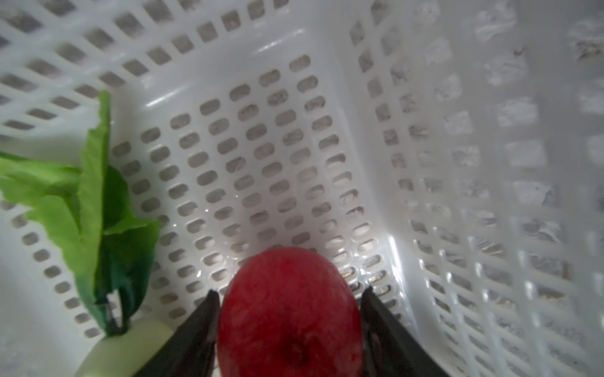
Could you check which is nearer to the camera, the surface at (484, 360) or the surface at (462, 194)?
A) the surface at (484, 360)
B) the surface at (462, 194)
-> B) the surface at (462, 194)
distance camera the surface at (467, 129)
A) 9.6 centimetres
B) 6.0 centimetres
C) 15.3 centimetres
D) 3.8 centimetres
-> B) 6.0 centimetres
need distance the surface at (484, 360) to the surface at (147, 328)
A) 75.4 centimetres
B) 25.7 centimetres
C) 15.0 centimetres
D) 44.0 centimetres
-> C) 15.0 centimetres
